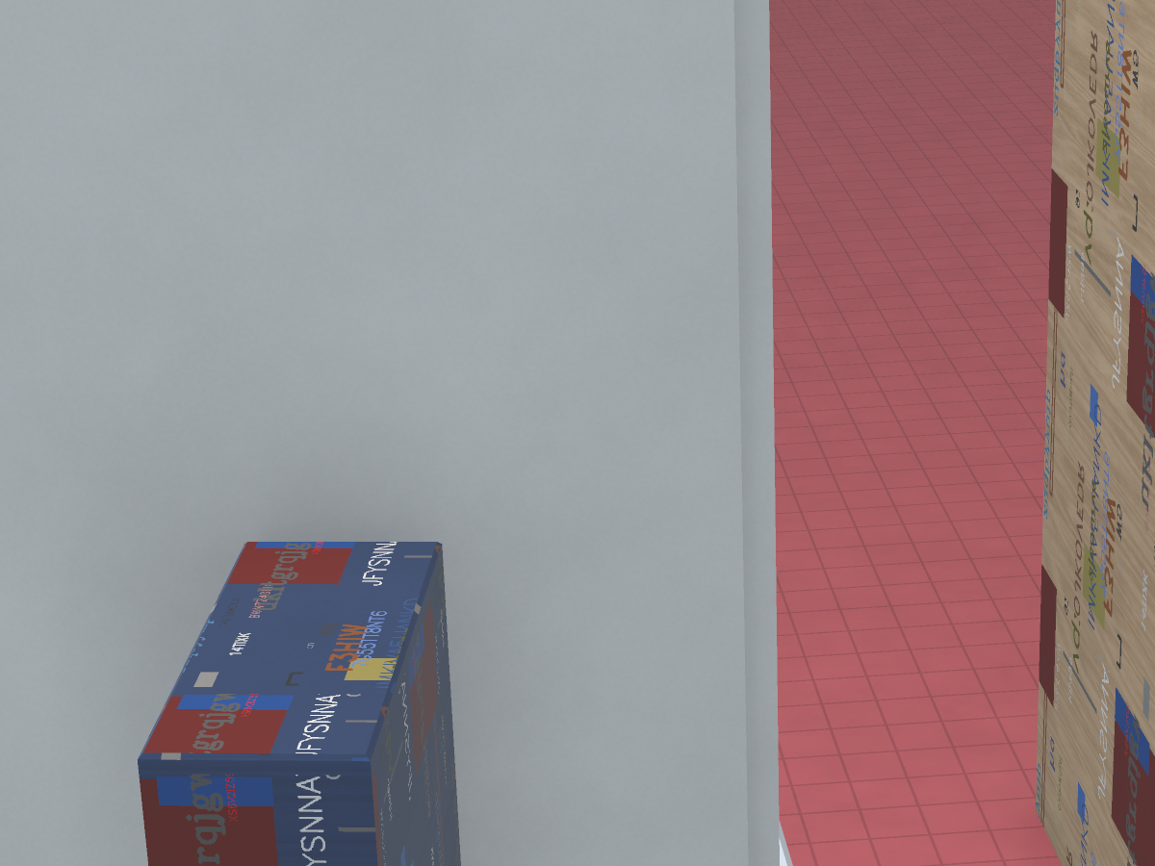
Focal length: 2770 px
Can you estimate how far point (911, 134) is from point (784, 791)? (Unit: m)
The vector from point (784, 791) to point (911, 134) has a length of 1.96 m.
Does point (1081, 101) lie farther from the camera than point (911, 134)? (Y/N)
N
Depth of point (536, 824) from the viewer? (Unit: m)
The distance between the lens and point (536, 824) is 0.56 m.
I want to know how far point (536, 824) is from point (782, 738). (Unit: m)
A straight line from point (536, 824) to point (782, 738) would be 1.68 m long.
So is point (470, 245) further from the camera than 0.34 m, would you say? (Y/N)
Y
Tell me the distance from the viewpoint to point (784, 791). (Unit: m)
In this image, the depth of point (784, 791) is roughly 2.14 m.
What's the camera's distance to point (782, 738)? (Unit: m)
The estimated depth of point (782, 738) from the camera is 2.22 m.
